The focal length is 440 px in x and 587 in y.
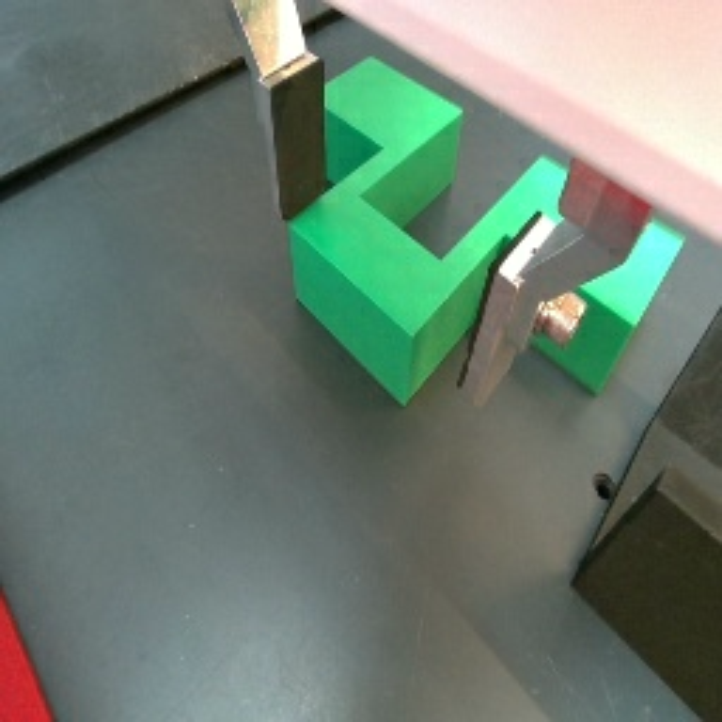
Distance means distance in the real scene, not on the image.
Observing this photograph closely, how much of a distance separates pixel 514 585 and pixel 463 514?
0.070 ft

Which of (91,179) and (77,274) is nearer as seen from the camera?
(77,274)

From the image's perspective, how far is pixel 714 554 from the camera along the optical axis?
0.091 m

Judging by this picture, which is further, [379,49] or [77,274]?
[379,49]

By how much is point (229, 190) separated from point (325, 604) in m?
0.162

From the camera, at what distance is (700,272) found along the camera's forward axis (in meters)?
0.199

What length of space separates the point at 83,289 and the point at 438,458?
0.159 metres

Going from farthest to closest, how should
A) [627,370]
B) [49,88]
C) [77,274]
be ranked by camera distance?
[49,88], [77,274], [627,370]

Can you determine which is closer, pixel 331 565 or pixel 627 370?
pixel 331 565

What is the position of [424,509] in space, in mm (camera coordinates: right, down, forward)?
(23, 35, 144)

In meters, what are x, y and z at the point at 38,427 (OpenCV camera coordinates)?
(-0.113, 0.017, 0.156)

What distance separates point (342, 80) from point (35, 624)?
0.206m

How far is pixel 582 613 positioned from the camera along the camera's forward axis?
12.9 centimetres

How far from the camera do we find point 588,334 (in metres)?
0.157

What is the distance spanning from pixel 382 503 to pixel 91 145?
8.72 inches

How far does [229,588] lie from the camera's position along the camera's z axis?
13.1cm

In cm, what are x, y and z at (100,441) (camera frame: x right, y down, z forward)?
(-8.9, 2.0, 15.4)

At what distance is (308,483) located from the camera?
148 millimetres

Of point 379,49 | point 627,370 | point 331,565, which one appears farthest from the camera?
point 379,49

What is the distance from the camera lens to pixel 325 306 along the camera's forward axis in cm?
17.2

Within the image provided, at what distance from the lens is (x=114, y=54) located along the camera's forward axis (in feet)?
0.784

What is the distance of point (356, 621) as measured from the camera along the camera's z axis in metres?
0.127

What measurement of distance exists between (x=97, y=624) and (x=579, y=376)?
17.3 cm
